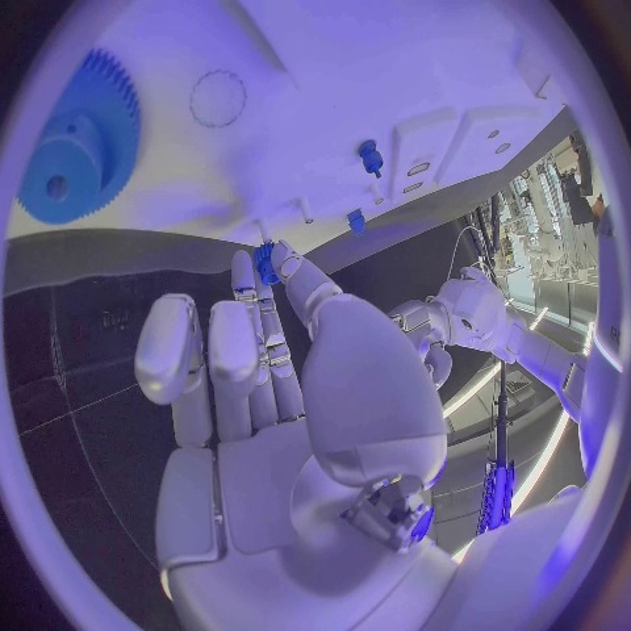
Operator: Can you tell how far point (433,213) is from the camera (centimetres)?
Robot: 32.9 cm
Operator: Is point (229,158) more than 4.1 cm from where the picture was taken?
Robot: Yes
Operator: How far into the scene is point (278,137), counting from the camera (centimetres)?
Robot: 7.6 cm
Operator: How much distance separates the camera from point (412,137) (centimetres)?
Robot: 8.9 cm
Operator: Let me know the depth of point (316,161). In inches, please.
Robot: 4.1 in
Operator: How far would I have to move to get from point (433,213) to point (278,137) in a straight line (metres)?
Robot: 0.413 m
